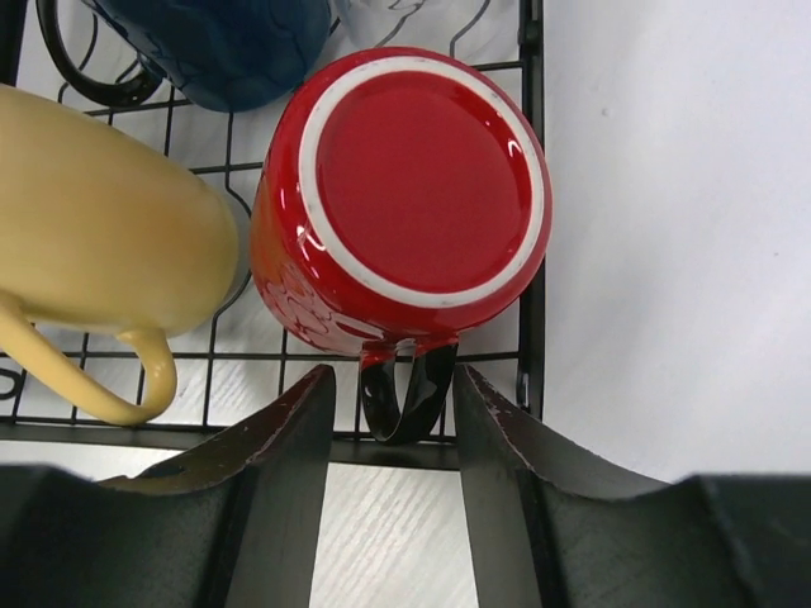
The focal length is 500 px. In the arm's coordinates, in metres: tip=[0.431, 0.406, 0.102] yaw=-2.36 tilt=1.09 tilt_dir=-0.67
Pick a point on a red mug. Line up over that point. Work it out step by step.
Red mug: at (401, 222)
Spot straight below the gripper: (432, 387)
Error right in the picture: about 0.008 m, ignoring height (the point only appears left of the landing spot because of the viewpoint)
Error up in the picture: about 0.036 m
Picture right, in the arm's axes = (cos(yaw), sin(yaw)) = (cos(-2.36), sin(-2.36)) = (-0.710, -0.704)
Picture up, in the arm's axes = (-sin(yaw), cos(yaw)) = (0.704, -0.710)
Move = error right * picture right + error up * picture up = 0.008 * (-0.710, -0.704) + 0.036 * (0.704, -0.710) = (0.020, -0.031) m
Goal = tip + move = (0.431, 0.406) + (0.020, -0.031) = (0.451, 0.375) m
Length of the move = sqrt(0.020^2 + (-0.031)^2) = 0.037 m
Lined up before the move (within 0.02 m)? 0.037 >= 0.02, so no
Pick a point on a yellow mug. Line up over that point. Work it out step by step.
Yellow mug: at (119, 247)
Spot straight below the gripper: (432, 387)
Error right in the picture: about -0.092 m
Error up in the picture: about 0.042 m
Picture right, in the arm's axes = (cos(yaw), sin(yaw)) = (cos(-2.36), sin(-2.36)) = (-0.710, -0.704)
Picture up, in the arm's axes = (-sin(yaw), cos(yaw)) = (0.704, -0.710)
Move = error right * picture right + error up * picture up = -0.092 * (-0.710, -0.704) + 0.042 * (0.704, -0.710) = (0.095, 0.035) m
Goal = tip + move = (0.431, 0.406) + (0.095, 0.035) = (0.526, 0.441) m
Length of the move = sqrt(0.095^2 + 0.035^2) = 0.101 m
Lined up before the move (within 0.02 m)? 0.101 >= 0.02, so no
